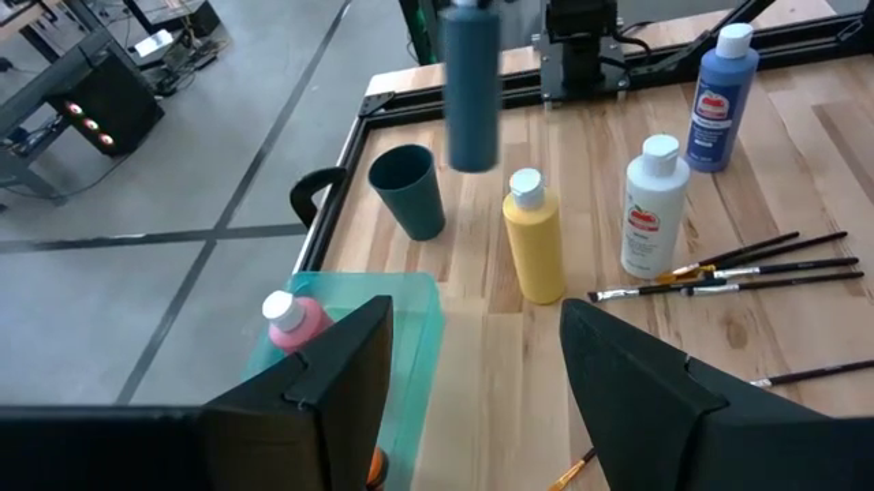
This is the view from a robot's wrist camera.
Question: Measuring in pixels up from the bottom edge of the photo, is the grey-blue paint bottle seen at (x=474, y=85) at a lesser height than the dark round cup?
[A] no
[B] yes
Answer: A

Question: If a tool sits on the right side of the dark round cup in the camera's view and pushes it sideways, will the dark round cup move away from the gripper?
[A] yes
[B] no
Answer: A

